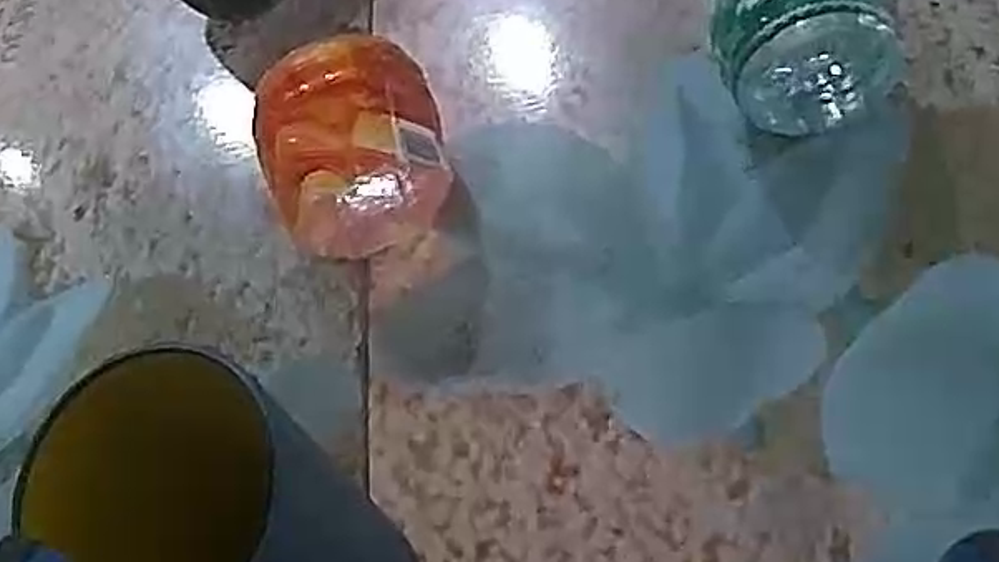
Could you tell me whether the orange jar would fit into a gap 4 centimetres wide? Write 1 for yes and 0 for no. 0
Of the orange jar and the cup, which has the smaller depth? The cup
Find the distance between the cup at (x=211, y=534) and the orange jar at (x=349, y=130). 13.6 centimetres
